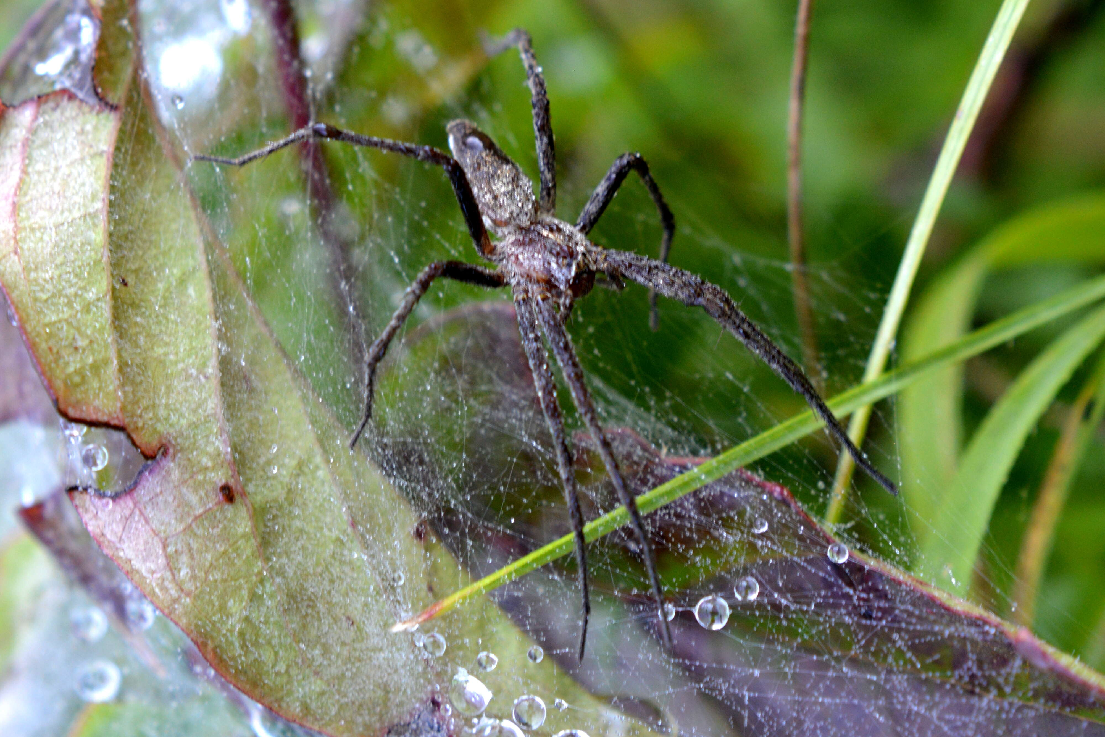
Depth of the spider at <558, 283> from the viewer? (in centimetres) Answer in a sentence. The spider at <558, 283> sits about 5.4 cm away.
